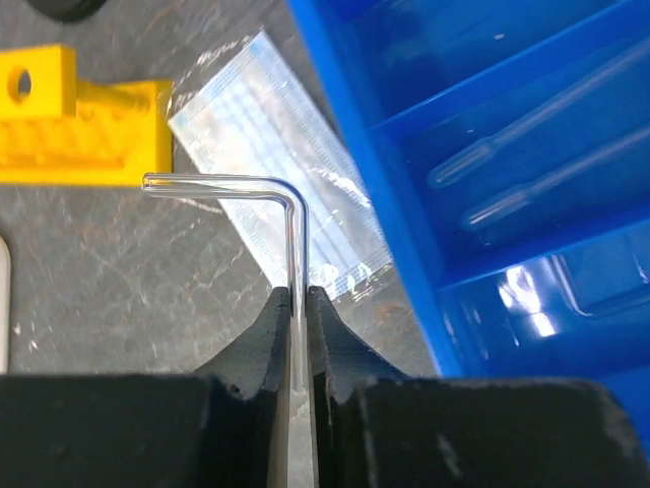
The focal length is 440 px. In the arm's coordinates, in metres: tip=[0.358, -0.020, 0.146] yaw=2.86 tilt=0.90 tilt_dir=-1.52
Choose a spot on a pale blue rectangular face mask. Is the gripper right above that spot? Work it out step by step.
Pale blue rectangular face mask: at (251, 129)
Where the gripper would land: (384, 260)
Error right in the image ≈ -0.091 m
Error up in the image ≈ 0.086 m
Image right, in the arm's axes = (cos(yaw), sin(yaw)) = (cos(2.86), sin(2.86)) = (-0.961, 0.278)
Image up, in the arm's axes = (-sin(yaw), cos(yaw)) = (-0.278, -0.961)
Move = error right × image right + error up × image up = -0.091 × (-0.961, 0.278) + 0.086 × (-0.278, -0.961) = (0.064, -0.108) m
Target = tip + move = (0.358, -0.020) + (0.064, -0.108) = (0.422, -0.128) m
Length of the move = √(0.064² + (-0.108)²) = 0.126 m
Lined up (within 0.02 m)? 0.126 ≥ 0.02, so no
